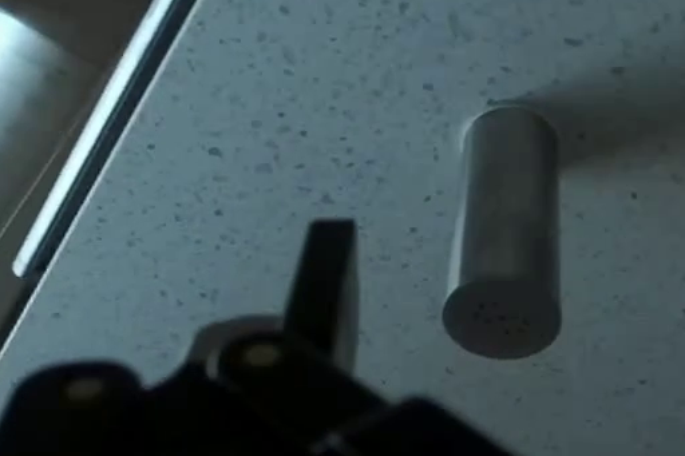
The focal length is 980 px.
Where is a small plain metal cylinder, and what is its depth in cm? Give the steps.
Pixel: (503, 286)
Endpoints: (455, 232), (557, 232)
Apparent size = 557 - 455 = 102 px
True size: about 2.8 cm
Depth = focal length * true size / apparent size = 980 * 2.8 / 102 = 26.9 cm
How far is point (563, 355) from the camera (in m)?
0.382
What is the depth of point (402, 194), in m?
0.343
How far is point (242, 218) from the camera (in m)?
0.356
